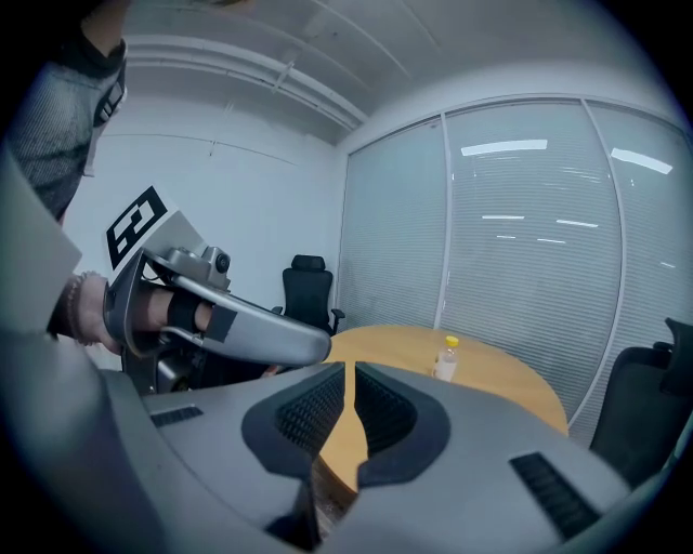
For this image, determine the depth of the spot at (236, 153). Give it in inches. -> 45.9 inches from the camera.
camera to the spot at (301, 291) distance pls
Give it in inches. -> 66.1 inches or so.
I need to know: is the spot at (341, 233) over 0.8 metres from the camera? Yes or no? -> Yes
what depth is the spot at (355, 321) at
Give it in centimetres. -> 162.0 centimetres or so.
